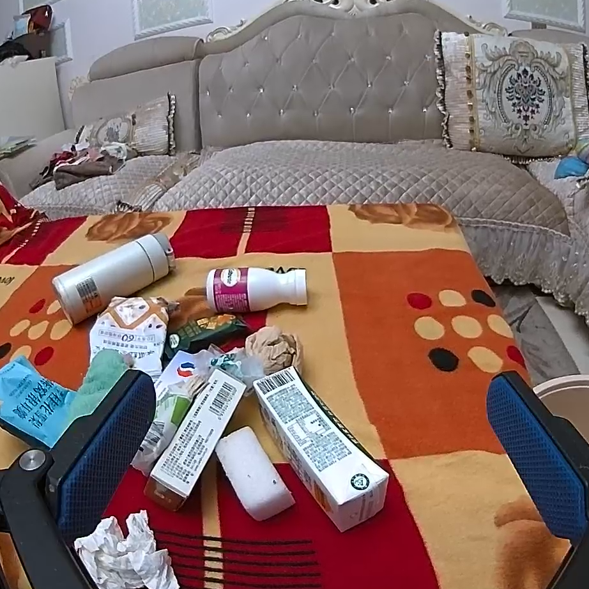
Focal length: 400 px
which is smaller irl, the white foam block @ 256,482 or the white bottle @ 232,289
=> the white foam block
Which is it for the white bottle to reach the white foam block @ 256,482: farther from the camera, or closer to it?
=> closer
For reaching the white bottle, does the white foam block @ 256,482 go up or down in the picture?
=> up
